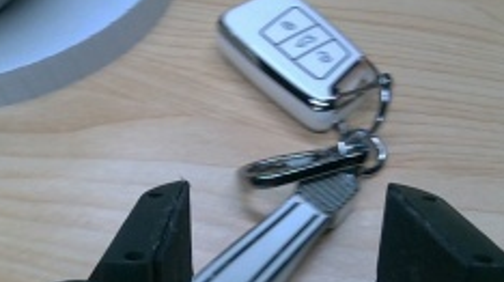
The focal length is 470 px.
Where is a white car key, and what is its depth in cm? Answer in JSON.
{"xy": [283, 46], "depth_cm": 17.3}
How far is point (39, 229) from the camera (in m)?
0.155
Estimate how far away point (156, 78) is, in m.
0.190
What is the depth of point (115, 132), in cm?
17.5
